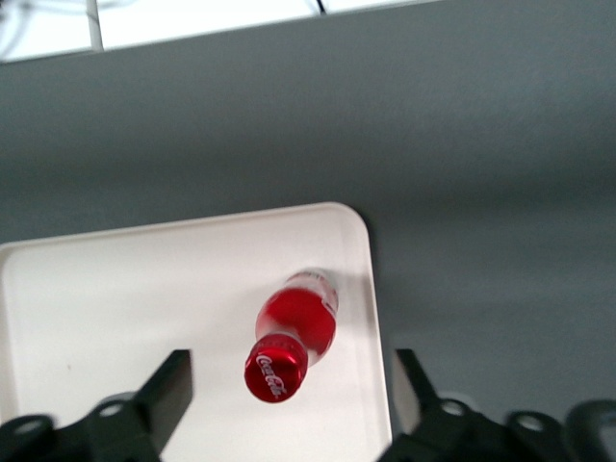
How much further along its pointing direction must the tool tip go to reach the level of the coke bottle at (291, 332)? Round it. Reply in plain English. Looking down the gripper's axis, the fingertips are behind the coke bottle at (291, 332) by 7 cm.
